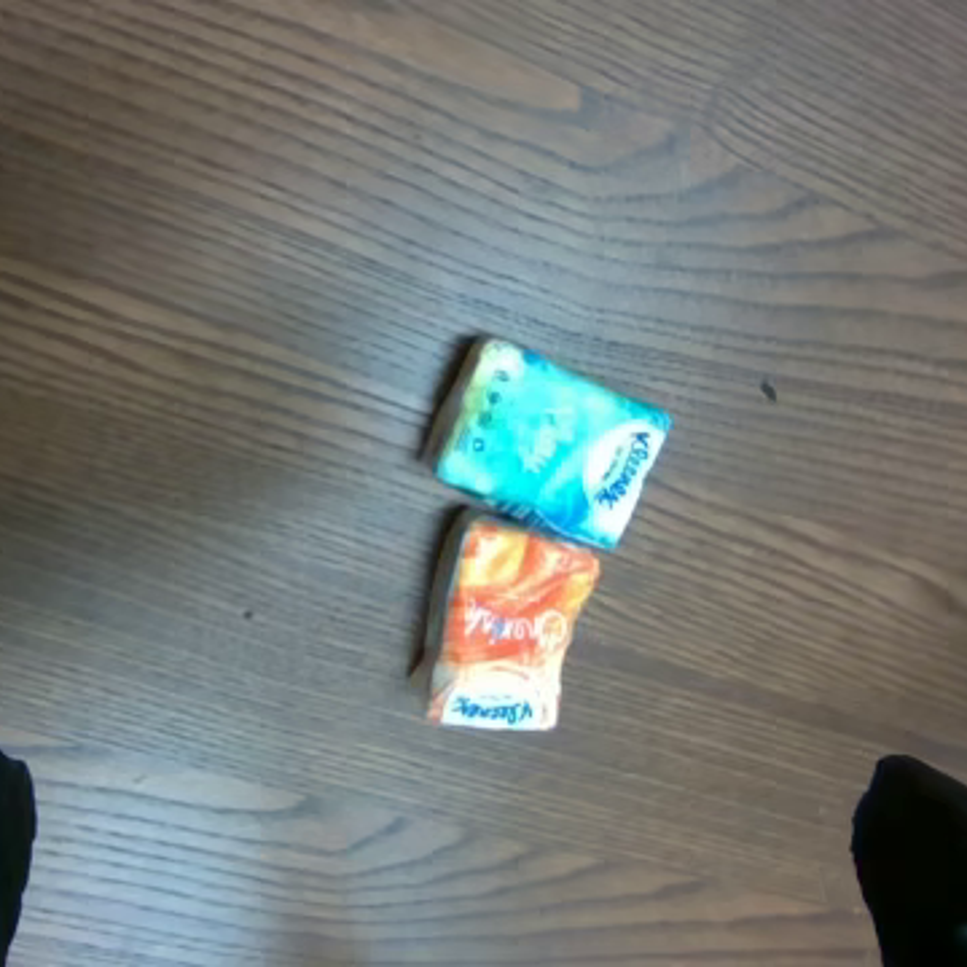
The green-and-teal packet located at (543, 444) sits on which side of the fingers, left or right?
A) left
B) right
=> B
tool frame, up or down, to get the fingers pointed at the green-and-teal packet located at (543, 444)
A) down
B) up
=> A
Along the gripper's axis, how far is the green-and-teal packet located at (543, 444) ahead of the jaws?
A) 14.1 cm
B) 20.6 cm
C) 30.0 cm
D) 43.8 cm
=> B
